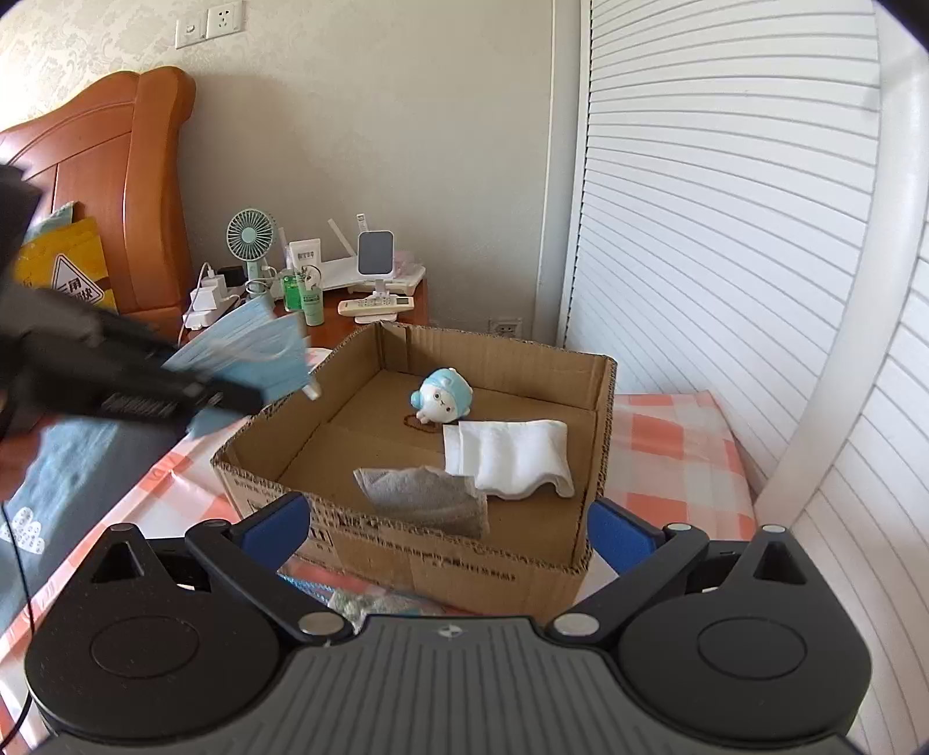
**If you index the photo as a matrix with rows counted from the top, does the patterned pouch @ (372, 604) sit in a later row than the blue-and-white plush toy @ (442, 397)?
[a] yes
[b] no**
[a]

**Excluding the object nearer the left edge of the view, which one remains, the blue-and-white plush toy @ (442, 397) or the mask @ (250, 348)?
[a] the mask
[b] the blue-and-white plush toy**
[b]

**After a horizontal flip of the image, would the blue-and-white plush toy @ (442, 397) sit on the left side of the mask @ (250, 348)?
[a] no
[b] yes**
[b]

